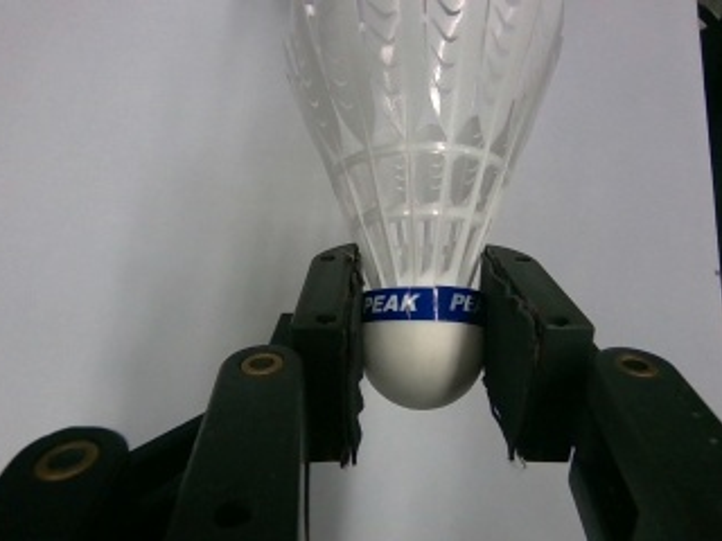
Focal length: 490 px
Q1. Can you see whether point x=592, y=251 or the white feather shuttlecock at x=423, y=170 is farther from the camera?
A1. point x=592, y=251

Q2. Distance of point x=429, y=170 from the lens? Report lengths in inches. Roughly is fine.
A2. 4 in

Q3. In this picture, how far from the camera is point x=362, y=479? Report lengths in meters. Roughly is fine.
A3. 0.19 m

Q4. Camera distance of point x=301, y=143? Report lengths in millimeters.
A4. 228 mm

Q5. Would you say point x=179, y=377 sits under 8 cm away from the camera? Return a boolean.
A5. false

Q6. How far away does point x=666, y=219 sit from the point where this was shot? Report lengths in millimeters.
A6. 217 mm

